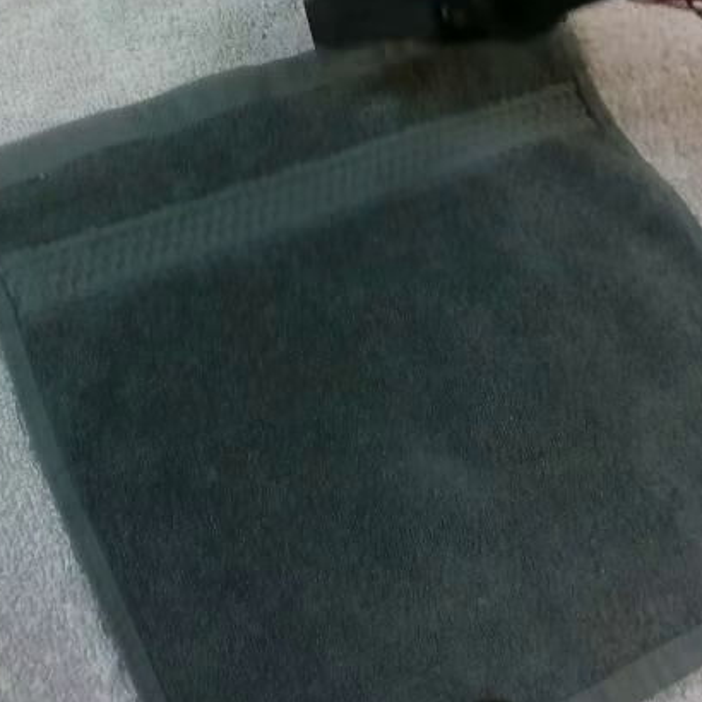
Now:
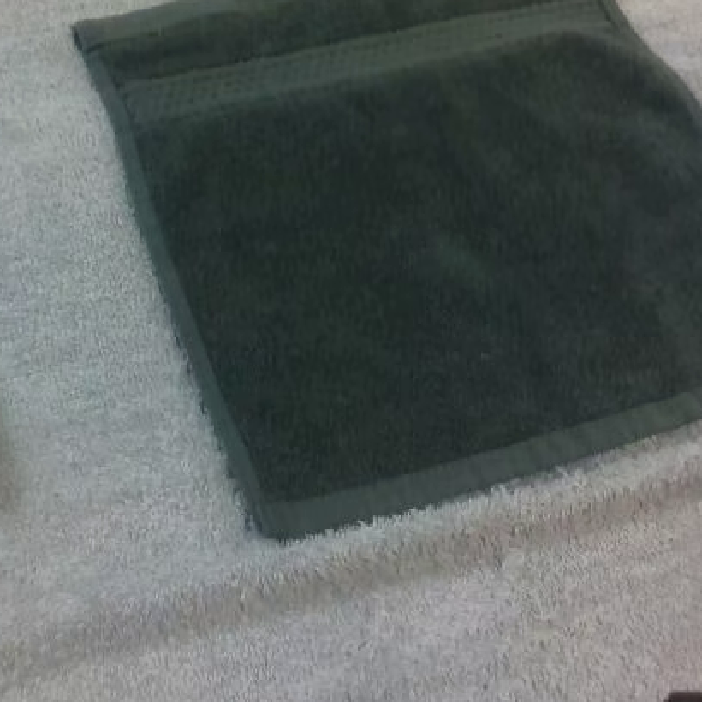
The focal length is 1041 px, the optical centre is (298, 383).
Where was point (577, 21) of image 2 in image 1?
[556, 122]
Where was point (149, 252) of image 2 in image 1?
[56, 503]
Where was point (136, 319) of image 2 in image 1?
[46, 603]
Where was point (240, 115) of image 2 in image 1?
[158, 289]
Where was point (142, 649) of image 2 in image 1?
out of view
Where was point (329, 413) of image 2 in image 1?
out of view
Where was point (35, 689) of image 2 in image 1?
out of view
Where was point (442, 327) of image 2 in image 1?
[430, 566]
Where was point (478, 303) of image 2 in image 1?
[470, 528]
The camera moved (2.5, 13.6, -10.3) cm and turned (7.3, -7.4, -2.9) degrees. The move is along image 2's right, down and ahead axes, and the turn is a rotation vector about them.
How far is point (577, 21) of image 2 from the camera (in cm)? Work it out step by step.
Same point in image 1: (556, 122)
Lens distortion: small
With the camera's turn undone = (556, 122) rotated by (-7.3, 7.4, 2.9) degrees = (706, 268)
Parallax in y = 268 - 21 = 247 px
Pixels from centre = 268 - 383 = -115 px
Depth = (focal length · move down - pixels from centre · move ahead) / parallax = (1041 · 13.6 - (-115) · (-10.3)) / 247 = (14157.6 - 1184.5) / 247 = 12973.1 / 247 = 52.5 cm
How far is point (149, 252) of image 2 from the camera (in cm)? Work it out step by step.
Same point in image 1: (56, 503)
Lens distortion: small
With the camera's turn undone = (56, 503) rotated by (-7.3, 7.4, 2.9) degrees = (182, 627)
Parallax in y = 627 - 252 = 375 px
Pixels from centre = 627 - 383 = 244 px
Depth = (focal length · move down - pixels from centre · move ahead) / parallax = (1041 · 13.6 - 244 · (-10.3)) / 375 = (14157.6 - (-2513.2)) / 375 = 16670.8 / 375 = 44.5 cm
